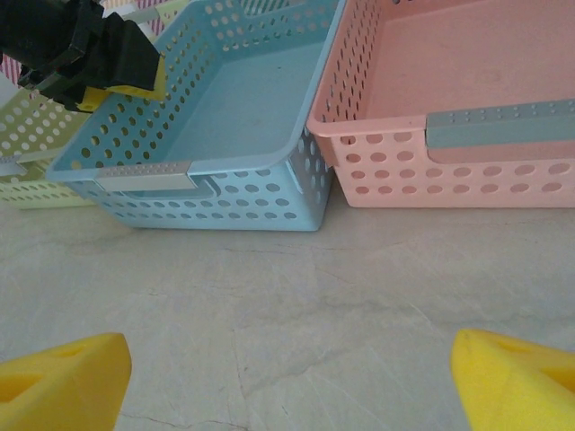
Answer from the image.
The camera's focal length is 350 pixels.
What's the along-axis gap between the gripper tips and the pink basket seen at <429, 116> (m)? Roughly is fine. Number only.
0.10

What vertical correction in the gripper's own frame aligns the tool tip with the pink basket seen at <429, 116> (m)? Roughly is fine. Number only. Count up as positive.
0.04

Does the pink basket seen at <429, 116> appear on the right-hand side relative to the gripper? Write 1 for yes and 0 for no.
1

